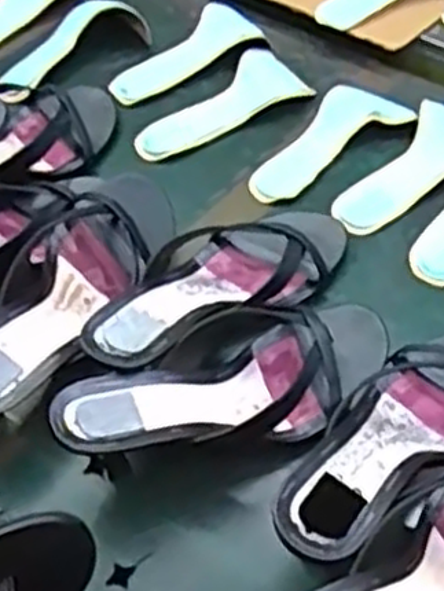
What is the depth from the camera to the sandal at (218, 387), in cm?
58.6
